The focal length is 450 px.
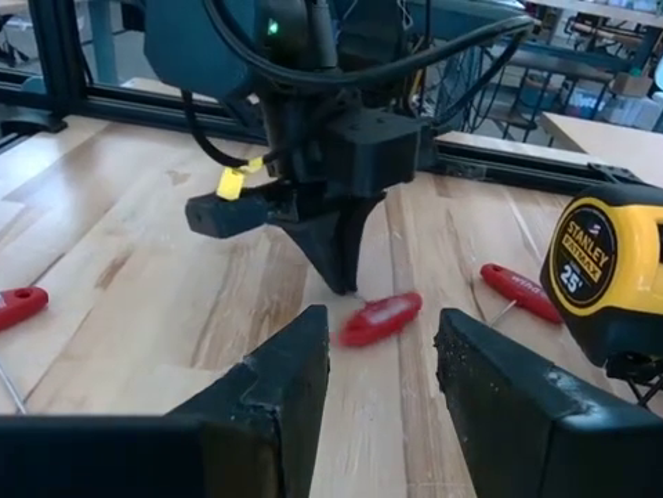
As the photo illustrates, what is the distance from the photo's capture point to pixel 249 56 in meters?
0.207

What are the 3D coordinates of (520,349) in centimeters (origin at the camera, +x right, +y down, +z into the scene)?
(3.4, 1.8, 7.9)

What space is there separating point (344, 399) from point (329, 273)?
96 millimetres

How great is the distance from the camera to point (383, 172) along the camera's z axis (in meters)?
0.246

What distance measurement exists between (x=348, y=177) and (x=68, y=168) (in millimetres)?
334

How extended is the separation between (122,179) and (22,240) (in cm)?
11.9

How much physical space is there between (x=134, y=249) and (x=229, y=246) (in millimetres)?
73

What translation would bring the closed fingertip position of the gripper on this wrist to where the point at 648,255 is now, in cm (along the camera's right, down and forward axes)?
(12.8, -1.6, 8.5)

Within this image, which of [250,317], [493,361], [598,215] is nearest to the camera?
[493,361]

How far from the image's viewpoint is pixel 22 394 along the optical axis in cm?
23.5

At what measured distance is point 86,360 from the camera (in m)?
0.259

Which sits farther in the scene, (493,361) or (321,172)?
(321,172)

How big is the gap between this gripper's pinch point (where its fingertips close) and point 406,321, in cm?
21.9

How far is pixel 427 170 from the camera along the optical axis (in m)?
0.562

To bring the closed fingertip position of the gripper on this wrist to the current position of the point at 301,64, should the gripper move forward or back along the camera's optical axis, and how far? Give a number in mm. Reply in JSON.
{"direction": "forward", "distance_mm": 124}

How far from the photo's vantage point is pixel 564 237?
0.245 m

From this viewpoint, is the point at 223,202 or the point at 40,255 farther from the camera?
the point at 40,255

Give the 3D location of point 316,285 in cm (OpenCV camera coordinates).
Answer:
(-1.1, 2.8, 34.7)

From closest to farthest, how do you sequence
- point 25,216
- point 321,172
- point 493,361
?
point 493,361 → point 321,172 → point 25,216

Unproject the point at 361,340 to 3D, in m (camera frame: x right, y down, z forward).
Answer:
(0.020, 0.061, 0.295)

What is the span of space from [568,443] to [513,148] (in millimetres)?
707

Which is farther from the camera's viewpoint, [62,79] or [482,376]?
[62,79]

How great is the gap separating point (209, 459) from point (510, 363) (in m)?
0.053

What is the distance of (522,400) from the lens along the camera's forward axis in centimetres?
6.3

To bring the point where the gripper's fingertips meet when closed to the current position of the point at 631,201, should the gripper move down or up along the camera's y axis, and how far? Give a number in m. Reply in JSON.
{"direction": "up", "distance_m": 0.042}

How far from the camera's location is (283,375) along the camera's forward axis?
0.228ft

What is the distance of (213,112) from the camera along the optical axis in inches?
22.62
